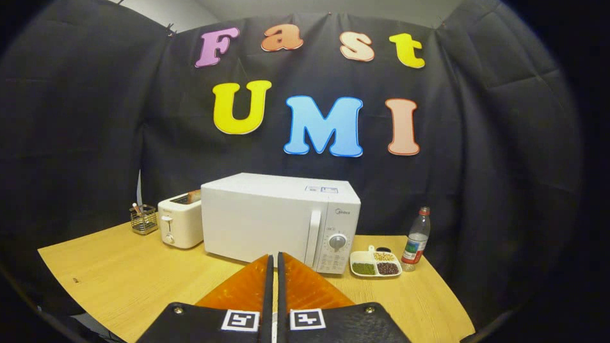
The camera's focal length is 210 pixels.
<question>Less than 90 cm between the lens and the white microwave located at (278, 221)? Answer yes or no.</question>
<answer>Yes.</answer>
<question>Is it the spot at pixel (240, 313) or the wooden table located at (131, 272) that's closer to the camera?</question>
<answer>spot at pixel (240, 313)</answer>
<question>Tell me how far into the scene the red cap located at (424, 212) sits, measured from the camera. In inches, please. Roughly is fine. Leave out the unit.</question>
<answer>19</answer>
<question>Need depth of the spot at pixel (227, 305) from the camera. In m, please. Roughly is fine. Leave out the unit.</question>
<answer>0.07</answer>
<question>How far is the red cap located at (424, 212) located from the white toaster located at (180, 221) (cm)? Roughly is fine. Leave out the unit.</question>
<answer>66</answer>
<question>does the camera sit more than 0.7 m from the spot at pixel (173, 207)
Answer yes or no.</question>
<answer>No.</answer>
